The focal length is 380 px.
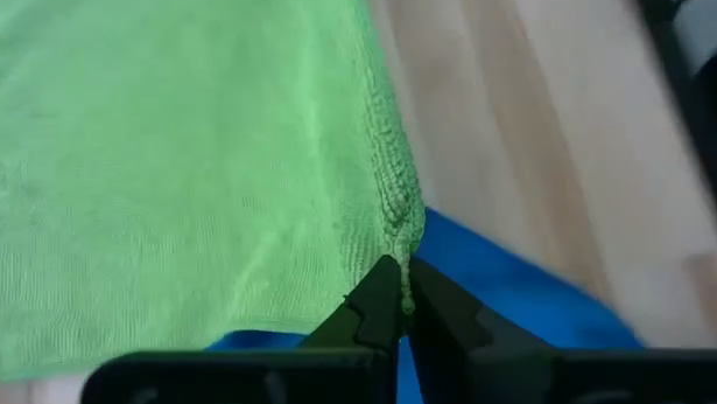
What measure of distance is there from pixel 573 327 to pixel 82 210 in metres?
0.271

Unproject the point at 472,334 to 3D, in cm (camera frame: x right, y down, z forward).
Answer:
(1.9, 2.2, 6.1)

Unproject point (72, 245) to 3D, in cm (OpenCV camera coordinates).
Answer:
(-15.9, 2.4, 21.2)

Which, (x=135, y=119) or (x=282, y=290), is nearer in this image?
(x=282, y=290)

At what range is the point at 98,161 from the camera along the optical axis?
219 mm

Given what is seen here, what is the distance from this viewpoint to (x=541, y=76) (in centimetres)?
21.7

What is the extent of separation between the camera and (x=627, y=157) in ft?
0.672

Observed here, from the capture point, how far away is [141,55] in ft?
0.753

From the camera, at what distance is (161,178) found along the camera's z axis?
0.214 metres

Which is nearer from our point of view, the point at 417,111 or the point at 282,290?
the point at 282,290

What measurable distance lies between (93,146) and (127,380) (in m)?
0.234

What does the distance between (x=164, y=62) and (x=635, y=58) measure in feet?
0.912

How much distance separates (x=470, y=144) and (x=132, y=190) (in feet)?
0.632

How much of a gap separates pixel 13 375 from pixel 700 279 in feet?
1.189

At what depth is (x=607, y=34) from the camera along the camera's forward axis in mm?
220

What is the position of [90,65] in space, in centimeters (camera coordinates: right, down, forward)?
(-16.3, -8.3, 23.2)

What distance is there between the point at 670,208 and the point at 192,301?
260mm

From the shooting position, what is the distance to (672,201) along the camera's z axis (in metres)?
0.198

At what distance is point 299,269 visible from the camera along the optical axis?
18.9cm

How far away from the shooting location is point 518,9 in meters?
0.227
